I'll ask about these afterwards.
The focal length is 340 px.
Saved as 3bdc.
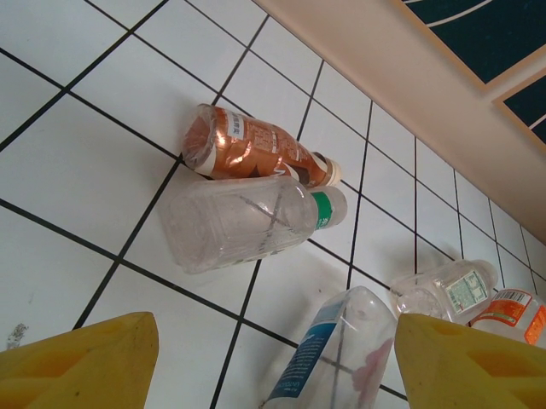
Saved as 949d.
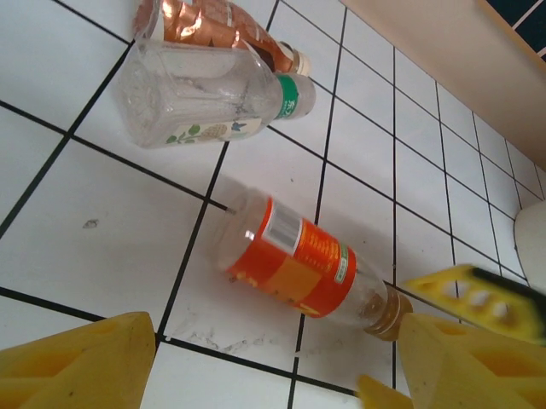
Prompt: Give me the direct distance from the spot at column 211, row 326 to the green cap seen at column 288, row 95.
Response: 19.0 centimetres

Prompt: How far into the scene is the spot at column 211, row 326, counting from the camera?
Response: 21.9 centimetres

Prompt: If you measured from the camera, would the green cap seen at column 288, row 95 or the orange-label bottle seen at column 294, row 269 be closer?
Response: The orange-label bottle

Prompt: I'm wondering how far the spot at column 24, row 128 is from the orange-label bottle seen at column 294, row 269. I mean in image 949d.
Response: 18.6 centimetres

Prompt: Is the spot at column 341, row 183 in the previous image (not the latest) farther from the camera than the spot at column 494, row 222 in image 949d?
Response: No

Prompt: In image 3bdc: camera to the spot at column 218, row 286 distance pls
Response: 26.0 centimetres

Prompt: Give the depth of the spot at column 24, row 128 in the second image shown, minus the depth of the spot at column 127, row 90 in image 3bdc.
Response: -8.4 centimetres

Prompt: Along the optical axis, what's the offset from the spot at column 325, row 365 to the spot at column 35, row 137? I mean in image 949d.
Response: -4.6 centimetres

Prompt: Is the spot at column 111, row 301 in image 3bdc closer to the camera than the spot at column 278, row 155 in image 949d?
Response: Yes

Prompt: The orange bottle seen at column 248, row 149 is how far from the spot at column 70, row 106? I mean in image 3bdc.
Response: 14.0 centimetres

